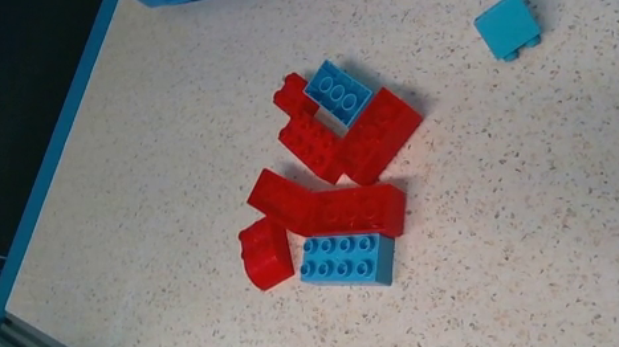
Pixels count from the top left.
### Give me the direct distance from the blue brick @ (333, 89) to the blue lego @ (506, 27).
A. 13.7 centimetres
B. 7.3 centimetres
A

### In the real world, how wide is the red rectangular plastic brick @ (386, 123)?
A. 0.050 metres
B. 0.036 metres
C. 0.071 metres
B

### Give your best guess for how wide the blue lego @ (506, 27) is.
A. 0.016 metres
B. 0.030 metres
B

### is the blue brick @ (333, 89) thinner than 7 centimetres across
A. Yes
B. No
A

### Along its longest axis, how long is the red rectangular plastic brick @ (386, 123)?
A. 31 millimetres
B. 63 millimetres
B

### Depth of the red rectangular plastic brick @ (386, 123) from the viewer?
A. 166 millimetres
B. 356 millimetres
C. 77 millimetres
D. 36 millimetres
B

